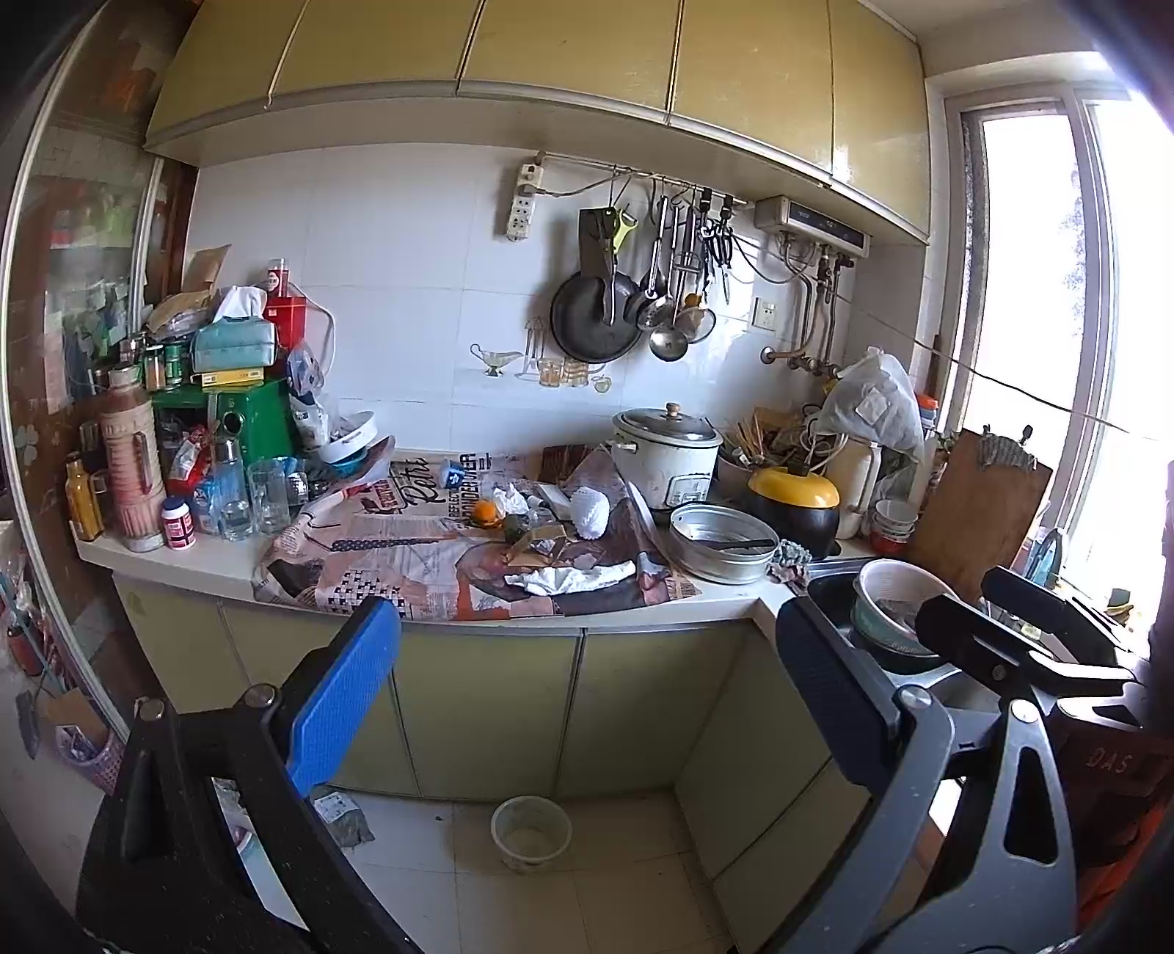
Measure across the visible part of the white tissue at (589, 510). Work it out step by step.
Real size ≈ 10.2 cm
Edge pixels: (589, 488), (589, 539)
Size in pixels = 539 - 488 = 51 px
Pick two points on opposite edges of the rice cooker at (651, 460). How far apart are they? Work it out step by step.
Real size ≈ 22.0 cm
Edge pixels: (616, 467), (716, 448)
Size in pixels = √((716 - 616)² + (467 - 448)²) = 102 px
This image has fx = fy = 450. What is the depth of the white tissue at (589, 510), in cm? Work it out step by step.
Depth = focal length · real size / size in pixels = 450 · 10.2 / 51 = 90.0 cm
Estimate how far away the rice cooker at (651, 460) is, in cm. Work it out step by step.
Depth = focal length · real size / size in pixels = 450 · 22.0 / 102 = 97.1 cm
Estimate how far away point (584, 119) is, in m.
0.684
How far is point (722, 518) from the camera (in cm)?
96.2
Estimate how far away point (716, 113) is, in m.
0.654
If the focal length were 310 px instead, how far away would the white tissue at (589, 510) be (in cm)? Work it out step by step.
Depth = focal length · real size / size in pixels = 310 · 10.2 / 51 = 62.0 cm
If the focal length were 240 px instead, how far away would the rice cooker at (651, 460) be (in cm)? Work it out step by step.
Depth = focal length · real size / size in pixels = 240 · 22.0 / 102 = 51.8 cm
